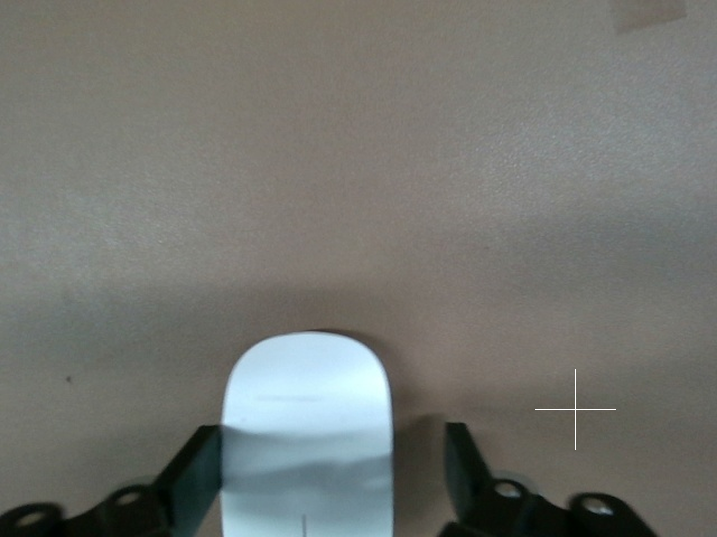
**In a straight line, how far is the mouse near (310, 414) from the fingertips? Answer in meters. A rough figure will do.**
The gap between the jaw tips and the mouse near (310, 414) is about 0.03 m.

